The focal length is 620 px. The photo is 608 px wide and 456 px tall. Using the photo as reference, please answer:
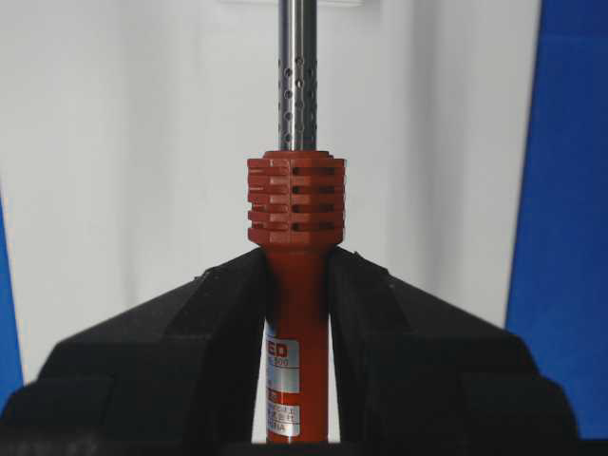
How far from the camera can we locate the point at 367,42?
253mm

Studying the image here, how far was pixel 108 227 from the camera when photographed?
25.4 cm

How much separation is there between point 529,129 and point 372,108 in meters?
0.08

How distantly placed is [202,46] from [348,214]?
0.09 m

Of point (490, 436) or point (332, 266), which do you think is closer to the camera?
point (490, 436)

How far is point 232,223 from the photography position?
0.26m

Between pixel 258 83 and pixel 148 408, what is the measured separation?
0.20 metres

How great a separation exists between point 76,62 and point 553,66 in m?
0.20

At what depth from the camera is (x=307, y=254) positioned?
0.492 feet

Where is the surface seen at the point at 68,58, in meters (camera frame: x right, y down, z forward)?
(-0.088, -0.068, 0.235)

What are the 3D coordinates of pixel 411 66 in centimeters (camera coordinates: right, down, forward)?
(4.7, -7.1, 25.9)

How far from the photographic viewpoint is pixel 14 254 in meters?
0.25

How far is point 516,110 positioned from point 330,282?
167mm

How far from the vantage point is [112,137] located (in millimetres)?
245

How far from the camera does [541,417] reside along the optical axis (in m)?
0.07

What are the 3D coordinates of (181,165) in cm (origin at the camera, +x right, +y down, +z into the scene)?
(-4.8, -2.9, 25.3)

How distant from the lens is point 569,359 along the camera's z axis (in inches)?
12.71

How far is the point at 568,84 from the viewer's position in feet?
0.92

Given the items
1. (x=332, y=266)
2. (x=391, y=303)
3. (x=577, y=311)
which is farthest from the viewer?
(x=577, y=311)

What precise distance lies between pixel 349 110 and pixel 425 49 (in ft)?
0.13

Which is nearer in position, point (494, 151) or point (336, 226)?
point (336, 226)

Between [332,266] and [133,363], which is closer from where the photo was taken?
[133,363]

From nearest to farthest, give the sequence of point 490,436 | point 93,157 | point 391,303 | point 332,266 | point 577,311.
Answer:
point 490,436, point 391,303, point 332,266, point 93,157, point 577,311
